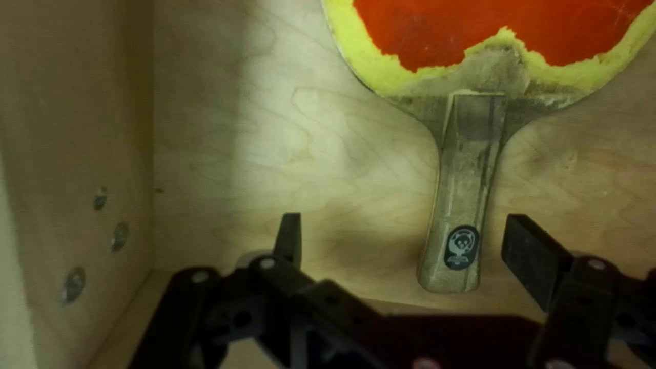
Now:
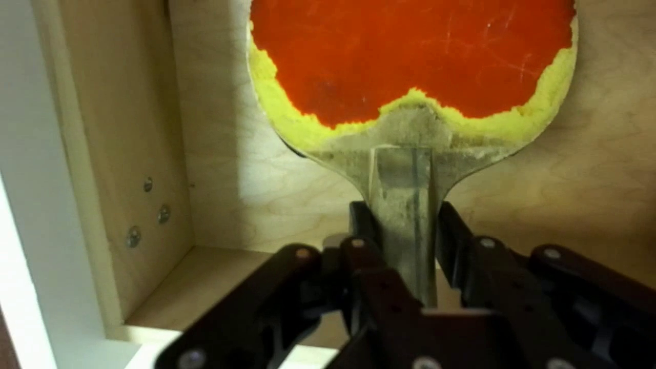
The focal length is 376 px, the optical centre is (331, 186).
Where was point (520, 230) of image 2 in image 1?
hidden
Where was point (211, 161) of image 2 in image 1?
[193, 159]
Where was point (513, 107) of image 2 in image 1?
moved
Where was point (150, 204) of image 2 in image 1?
[101, 227]
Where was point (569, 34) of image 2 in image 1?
out of view
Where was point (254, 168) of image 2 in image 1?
[255, 175]
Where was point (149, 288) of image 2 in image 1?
[90, 352]
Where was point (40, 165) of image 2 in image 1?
out of view
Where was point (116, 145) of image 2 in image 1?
[54, 140]
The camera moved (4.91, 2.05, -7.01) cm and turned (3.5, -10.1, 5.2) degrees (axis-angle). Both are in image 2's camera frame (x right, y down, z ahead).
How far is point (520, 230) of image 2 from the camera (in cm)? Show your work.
Same point in image 1: hidden, so can't triangulate
Depth by eye ≈ 26.0 cm
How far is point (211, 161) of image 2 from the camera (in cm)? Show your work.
Same point in image 1: (193, 159)
Lens distortion: small
Corrected for the turn = (193, 159) rotated by (-3.5, 10.1, -5.2) degrees = (264, 192)
Disparity in x = 264 - 211 = 53 px
Pixels from centre = 264 - 331 = -67 px
Depth = (focal length * move right - pixels from centre * move ahead) / disparity = (376 * 4.91 - (-67) * (-7.01)) / 53 = (1846.16 - 469.67) / 53 = 1376.49 / 53 = 26.0 cm
